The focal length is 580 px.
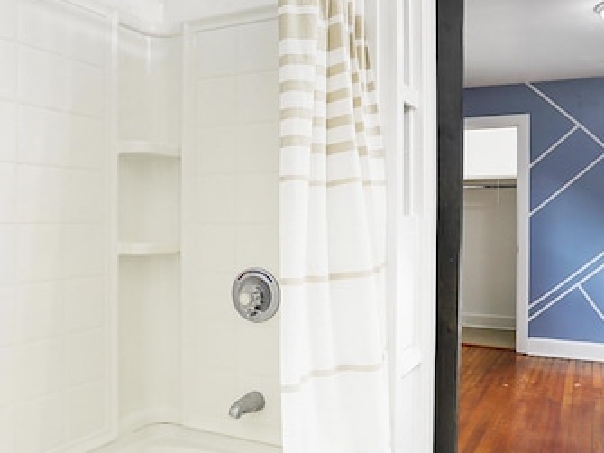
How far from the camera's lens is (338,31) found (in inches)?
53.4

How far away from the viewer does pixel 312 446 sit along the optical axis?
1.35 metres

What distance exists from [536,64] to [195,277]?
12.1 ft

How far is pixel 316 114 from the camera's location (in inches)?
51.6

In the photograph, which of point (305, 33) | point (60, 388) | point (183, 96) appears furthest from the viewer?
point (183, 96)

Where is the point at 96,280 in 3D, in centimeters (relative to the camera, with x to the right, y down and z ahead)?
(-60, 15, 169)

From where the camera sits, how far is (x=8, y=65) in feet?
4.58

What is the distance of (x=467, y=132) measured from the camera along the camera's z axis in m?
5.78

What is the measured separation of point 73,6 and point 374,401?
4.27 feet

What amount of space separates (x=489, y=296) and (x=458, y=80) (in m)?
4.25

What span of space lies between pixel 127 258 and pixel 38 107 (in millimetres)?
567

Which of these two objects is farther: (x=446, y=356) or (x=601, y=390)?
(x=601, y=390)

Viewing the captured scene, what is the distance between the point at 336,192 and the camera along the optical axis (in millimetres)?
1385

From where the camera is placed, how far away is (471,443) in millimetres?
3318

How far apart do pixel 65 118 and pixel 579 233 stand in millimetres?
4536

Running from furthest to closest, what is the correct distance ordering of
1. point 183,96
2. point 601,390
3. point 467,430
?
point 601,390 > point 467,430 > point 183,96

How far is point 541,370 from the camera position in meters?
4.73

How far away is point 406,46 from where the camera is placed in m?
1.89

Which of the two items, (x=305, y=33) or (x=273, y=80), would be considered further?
(x=273, y=80)

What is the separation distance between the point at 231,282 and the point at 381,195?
59 centimetres

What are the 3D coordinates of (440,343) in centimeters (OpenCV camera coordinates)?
(50, 42, 215)

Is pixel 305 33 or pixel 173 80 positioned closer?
pixel 305 33

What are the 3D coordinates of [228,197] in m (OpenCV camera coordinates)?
(-0.23, -0.09, 1.83)
